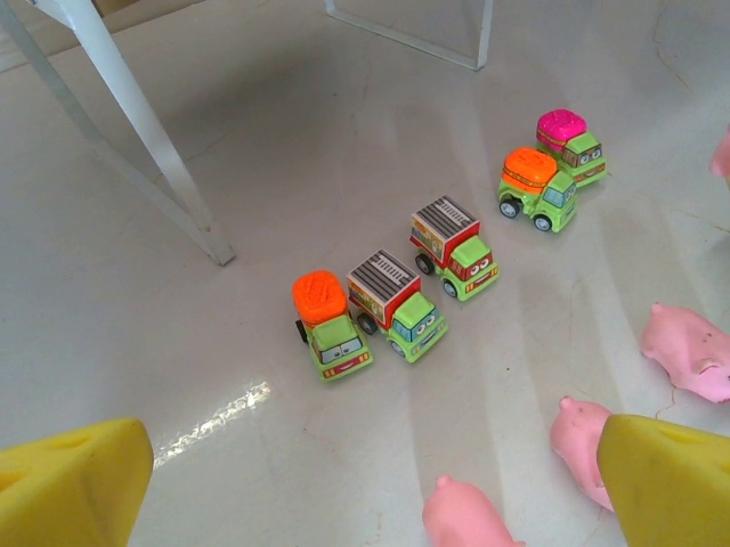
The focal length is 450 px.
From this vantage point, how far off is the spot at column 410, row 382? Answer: 0.232m
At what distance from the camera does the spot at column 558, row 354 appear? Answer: 0.232m
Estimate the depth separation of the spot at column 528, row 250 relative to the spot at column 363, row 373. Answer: 0.037m
